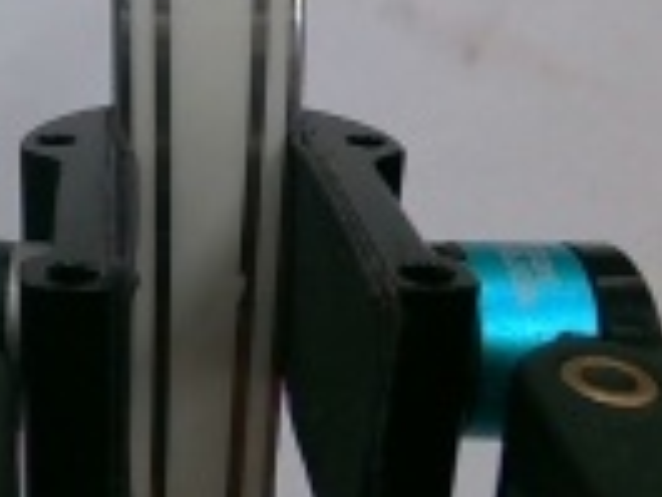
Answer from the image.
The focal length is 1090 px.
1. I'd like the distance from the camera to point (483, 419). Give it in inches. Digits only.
3
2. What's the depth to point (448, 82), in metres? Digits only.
0.24
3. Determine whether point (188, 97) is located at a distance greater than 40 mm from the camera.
yep
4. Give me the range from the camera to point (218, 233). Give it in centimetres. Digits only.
10
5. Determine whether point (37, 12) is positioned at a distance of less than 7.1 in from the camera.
nope
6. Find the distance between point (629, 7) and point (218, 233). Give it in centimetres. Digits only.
18
